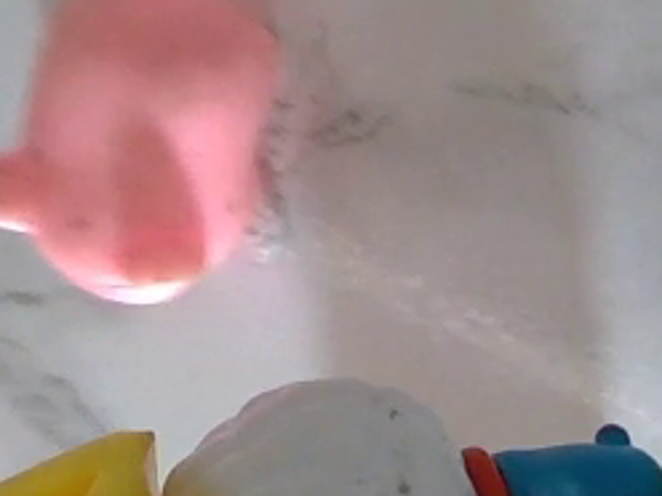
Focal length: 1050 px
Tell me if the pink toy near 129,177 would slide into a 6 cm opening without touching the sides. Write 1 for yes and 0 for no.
1
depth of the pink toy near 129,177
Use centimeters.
12.6 cm
